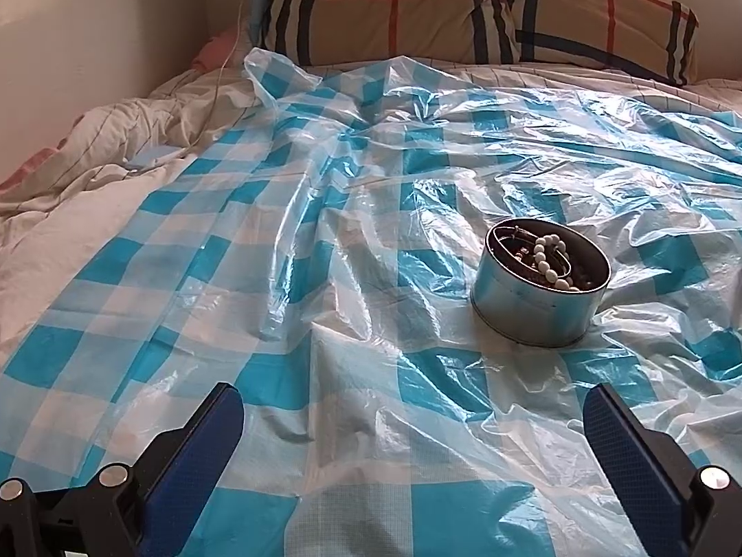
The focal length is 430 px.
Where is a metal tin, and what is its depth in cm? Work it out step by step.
Location: (530, 313)
Edge pixels: (478, 266), (600, 299)
Span in the image = sqrt((600 - 478)^2 + (299 - 266)^2) = 126 px
Physical span: about 8.9 cm
Depth = focal length * physical span / span in the image = 430 * 8.9 / 126 = 30.4 cm
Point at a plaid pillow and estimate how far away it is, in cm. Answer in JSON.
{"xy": [343, 3], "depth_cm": 86.2}
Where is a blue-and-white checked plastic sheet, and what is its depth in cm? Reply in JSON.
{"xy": [415, 514], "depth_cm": 15.7}
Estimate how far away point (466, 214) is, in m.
0.410
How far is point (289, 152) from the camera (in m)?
0.514
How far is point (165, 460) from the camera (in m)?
0.071
